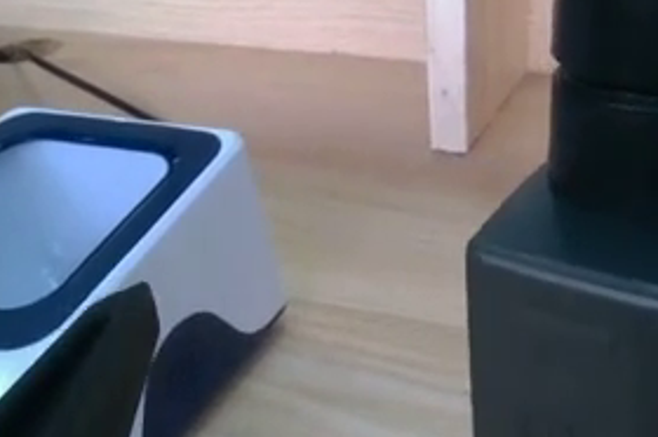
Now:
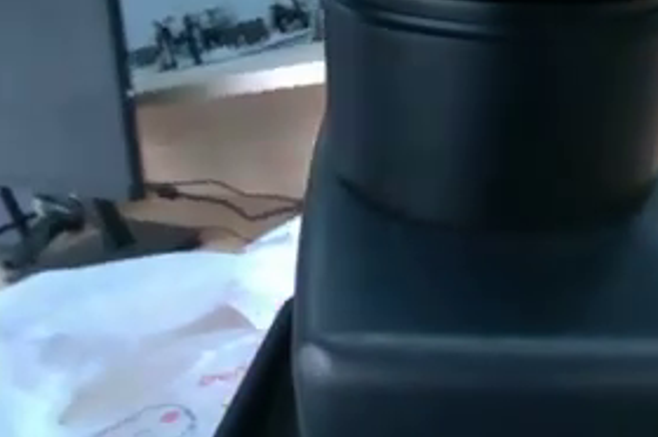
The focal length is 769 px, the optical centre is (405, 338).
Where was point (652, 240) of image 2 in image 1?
on the gripper
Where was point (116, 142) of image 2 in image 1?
out of view
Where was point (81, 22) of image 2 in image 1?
out of view
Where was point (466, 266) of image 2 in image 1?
on the gripper
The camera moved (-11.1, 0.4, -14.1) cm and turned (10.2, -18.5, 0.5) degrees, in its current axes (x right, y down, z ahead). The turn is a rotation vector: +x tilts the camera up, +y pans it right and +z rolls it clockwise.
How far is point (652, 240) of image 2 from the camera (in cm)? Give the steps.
Same point in image 1: it moves with the camera, so can't triangulate
Estimated depth ≈ 7.0 cm
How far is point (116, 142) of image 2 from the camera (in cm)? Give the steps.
Same point in image 1: out of view, so can't triangulate
Estimated depth ≈ 79.9 cm
